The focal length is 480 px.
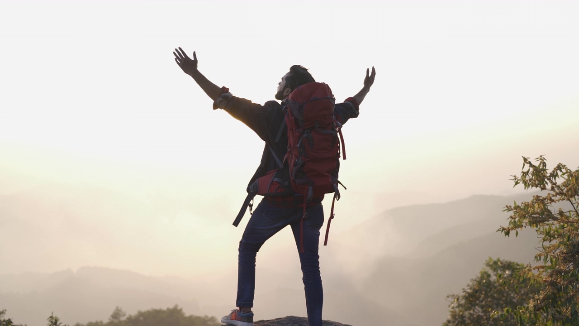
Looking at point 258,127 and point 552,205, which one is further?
point 552,205

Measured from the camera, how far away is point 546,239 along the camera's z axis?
9789 mm

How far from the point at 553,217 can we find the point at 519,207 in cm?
65

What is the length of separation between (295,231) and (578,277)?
5.83 metres

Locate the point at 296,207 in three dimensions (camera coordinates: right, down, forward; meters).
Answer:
(0.08, 0.45, 4.89)

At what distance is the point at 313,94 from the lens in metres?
4.63

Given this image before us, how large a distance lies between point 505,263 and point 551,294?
12.0m

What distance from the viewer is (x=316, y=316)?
16.0 ft

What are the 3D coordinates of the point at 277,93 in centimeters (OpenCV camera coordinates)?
(-13, -74, 511)

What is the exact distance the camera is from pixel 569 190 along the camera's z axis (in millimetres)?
9695

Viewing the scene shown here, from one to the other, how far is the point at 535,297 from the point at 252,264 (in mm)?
6106

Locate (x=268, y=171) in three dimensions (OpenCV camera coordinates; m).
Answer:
(-0.21, 0.09, 4.89)

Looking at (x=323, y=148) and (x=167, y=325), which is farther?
(x=167, y=325)

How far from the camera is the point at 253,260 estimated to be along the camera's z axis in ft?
16.4

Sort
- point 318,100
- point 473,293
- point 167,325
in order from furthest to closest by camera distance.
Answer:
point 167,325 > point 473,293 > point 318,100

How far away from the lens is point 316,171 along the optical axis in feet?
15.0

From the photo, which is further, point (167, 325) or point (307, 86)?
point (167, 325)

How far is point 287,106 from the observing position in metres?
4.71

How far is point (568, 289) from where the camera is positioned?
27.2 feet

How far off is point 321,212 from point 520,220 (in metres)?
6.54

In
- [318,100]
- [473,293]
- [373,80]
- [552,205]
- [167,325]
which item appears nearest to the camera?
[318,100]

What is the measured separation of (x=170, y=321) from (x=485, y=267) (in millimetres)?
48105

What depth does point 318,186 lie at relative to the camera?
459cm
